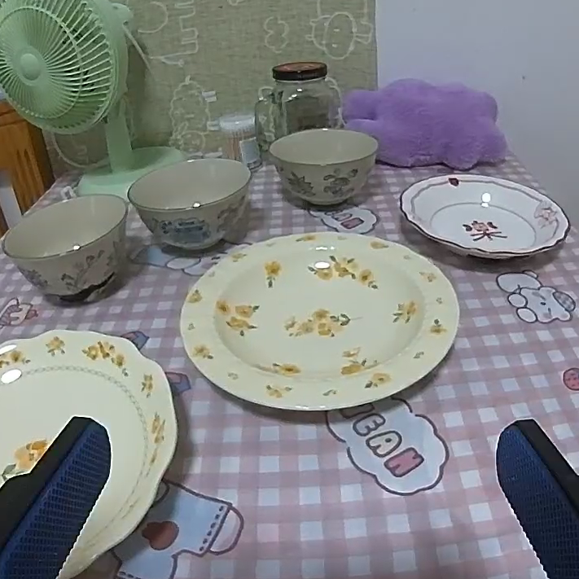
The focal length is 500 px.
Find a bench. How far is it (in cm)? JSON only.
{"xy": [470, 508], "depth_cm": 25.0}
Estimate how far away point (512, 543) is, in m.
0.228
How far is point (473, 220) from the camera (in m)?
0.507
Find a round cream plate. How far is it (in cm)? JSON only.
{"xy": [319, 317], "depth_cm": 39.1}
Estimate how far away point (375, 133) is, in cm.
63.6
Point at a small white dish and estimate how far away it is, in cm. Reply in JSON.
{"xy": [482, 219], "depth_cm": 50.9}
